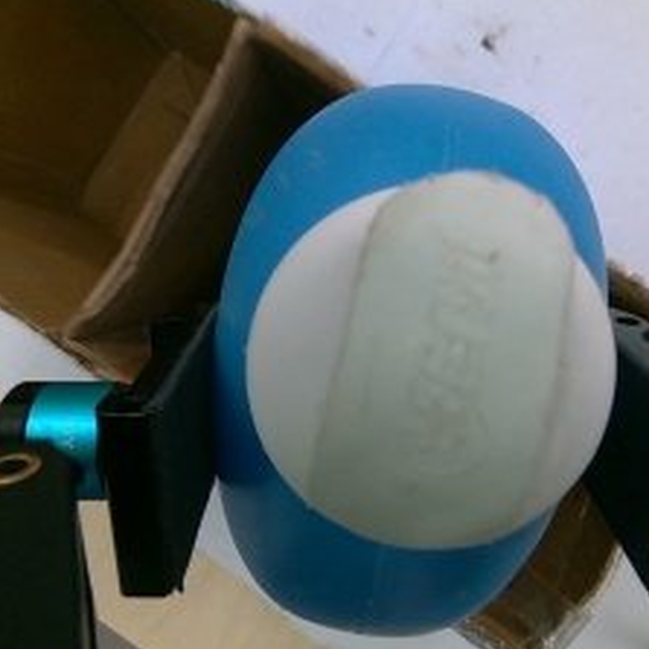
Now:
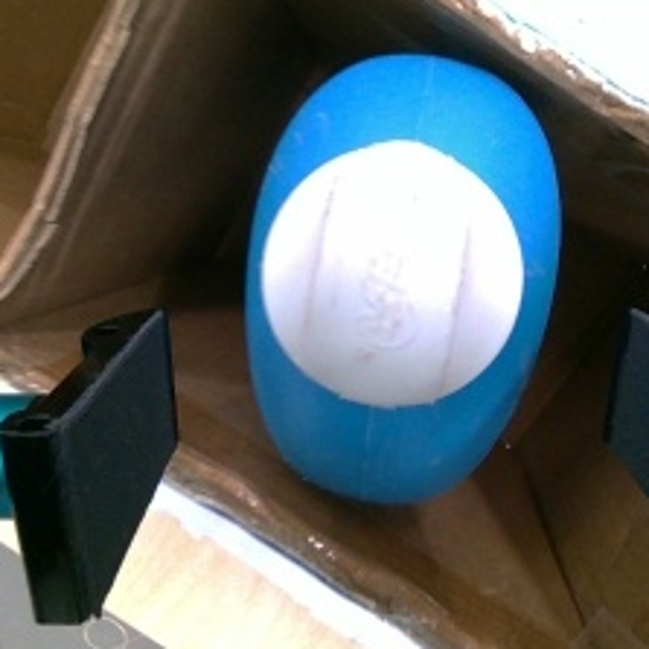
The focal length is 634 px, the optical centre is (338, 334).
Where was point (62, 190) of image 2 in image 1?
[142, 243]
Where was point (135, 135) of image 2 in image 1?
[187, 207]
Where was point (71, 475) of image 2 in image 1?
on the gripper
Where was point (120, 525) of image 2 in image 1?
on the gripper
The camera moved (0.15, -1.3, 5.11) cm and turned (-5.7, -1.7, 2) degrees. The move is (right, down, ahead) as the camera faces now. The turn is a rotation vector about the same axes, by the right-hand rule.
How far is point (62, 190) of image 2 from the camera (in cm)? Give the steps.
In image 1: (142, 243)
Lens distortion: small
With the camera's turn undone = (142, 243) rotated by (5.7, 1.7, -2) degrees = (155, 185)
Disparity in x = 155 − 62 = 93 px
Pixels from centre = 155 − 338 = -183 px
Depth = (focal length × move right − pixels from centre × move ahead) / disparity = (634 × 0.15 − (-183) × 5.11) / 93 = (95.1 − (-935.13)) / 93 = 1030.23 / 93 = 11.1 cm
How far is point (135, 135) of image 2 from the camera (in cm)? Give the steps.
In image 1: (187, 207)
Lens distortion: small
With the camera's turn undone = (187, 207) rotated by (5.7, 1.7, -2) degrees = (198, 146)
Disparity in x = 198 − 135 = 63 px
Pixels from centre = 198 − 338 = -140 px
Depth = (focal length × move right − pixels from centre × move ahead) / disparity = (634 × 0.15 − (-140) × 5.11) / 63 = (95.1 − (-715.4)) / 63 = 810.5 / 63 = 12.9 cm
